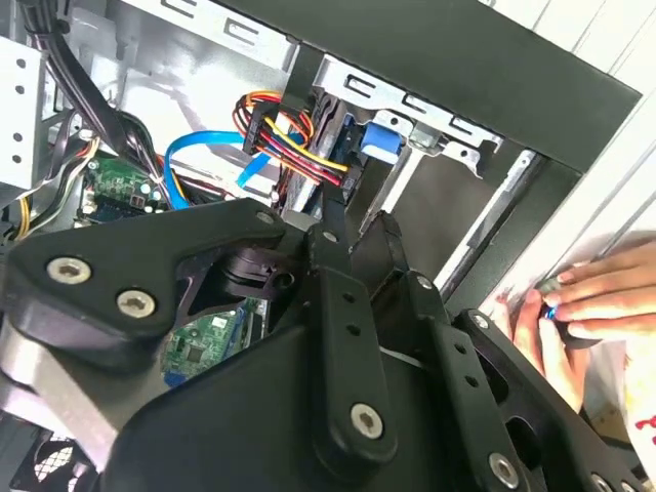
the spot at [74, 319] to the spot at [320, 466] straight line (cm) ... 4.3
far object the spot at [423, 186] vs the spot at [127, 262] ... spot at [423, 186]
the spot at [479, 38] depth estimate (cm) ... 14.5
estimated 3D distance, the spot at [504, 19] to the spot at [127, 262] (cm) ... 14.6
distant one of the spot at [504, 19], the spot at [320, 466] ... spot at [504, 19]
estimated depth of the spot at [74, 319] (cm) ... 6.1
